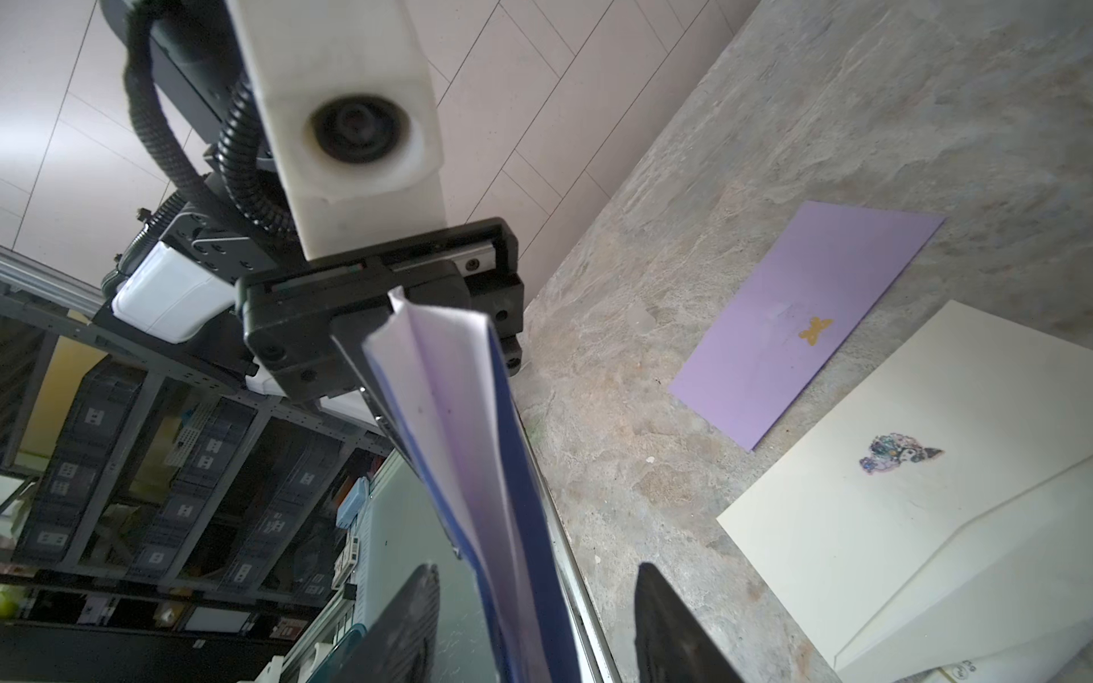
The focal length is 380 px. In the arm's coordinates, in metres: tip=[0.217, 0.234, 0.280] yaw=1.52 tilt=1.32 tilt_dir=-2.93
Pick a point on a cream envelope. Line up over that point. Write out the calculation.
Cream envelope: pixel (912, 532)
Spot straight below the gripper: (835, 679)
Offset right in the image: about 0.074 m
Offset up in the image: about 0.063 m
Image right, in the arm's axes = (cos(yaw), sin(yaw)) = (cos(1.52), sin(1.52)) = (0.051, 0.999)
Image up, in the arm's axes = (-sin(yaw), cos(yaw)) = (-0.999, 0.051)
Move = offset right * image right + offset up * image up = 0.074 * (0.051, 0.999) + 0.063 * (-0.999, 0.051) = (-0.059, 0.077) m
Goal = tip + move = (0.217, 0.234) + (-0.059, 0.077) = (0.158, 0.311) m
Length of the move = sqrt((-0.059)^2 + 0.077^2) = 0.097 m
Lined up already (within 0.02 m)? 0.097 >= 0.02, so no
